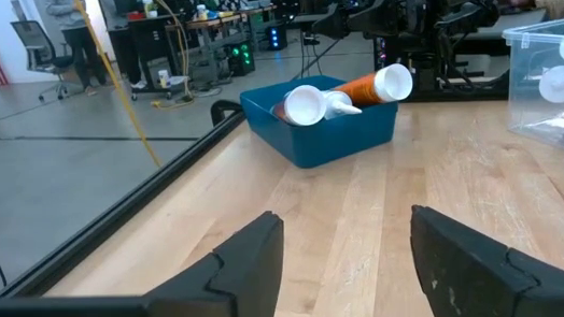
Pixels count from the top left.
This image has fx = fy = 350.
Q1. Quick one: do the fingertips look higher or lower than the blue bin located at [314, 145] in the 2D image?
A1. In the 2D image, the fingertips appear lower than the blue bin located at [314, 145].

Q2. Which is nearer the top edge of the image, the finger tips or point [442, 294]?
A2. The finger tips are nearer the top of the image than point [442, 294].

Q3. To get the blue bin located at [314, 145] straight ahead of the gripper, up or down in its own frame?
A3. Move down.

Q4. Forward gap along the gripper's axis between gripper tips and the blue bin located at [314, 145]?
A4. 0.365 metres from the fingertips.

